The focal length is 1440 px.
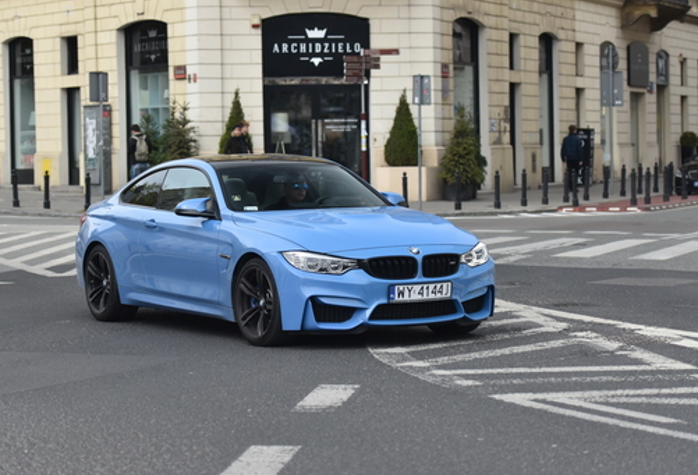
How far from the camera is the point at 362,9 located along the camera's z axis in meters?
33.4

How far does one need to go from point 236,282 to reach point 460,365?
1.99 meters

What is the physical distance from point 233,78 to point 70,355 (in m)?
23.8

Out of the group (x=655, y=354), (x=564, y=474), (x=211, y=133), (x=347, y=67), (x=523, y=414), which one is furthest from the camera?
(x=211, y=133)

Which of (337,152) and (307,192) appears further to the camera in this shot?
(337,152)

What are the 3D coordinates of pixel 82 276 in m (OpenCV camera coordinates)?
(-2.29, 0.34, 12.36)

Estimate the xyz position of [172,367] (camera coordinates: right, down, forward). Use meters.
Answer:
(-1.14, 0.83, 9.23)

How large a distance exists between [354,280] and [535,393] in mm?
2055

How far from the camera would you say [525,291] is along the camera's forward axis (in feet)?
45.3

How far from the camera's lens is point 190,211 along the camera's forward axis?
1062cm

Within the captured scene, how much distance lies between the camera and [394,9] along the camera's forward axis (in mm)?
33363

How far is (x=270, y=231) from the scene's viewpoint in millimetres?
10044

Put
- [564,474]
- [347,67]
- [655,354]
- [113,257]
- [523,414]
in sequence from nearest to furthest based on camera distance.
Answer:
1. [564,474]
2. [523,414]
3. [655,354]
4. [113,257]
5. [347,67]

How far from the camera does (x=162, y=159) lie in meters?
33.3

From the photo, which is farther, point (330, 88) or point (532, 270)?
point (330, 88)

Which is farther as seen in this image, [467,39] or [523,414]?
[467,39]

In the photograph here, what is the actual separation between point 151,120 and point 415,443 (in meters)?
28.7

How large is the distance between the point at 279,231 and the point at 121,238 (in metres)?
2.16

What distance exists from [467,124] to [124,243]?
21.0 metres

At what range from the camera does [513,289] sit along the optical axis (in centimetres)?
1408

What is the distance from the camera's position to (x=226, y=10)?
108ft

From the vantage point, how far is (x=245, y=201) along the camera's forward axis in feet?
35.4

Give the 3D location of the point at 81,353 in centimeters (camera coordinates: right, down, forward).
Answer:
(-187, 81, 1001)
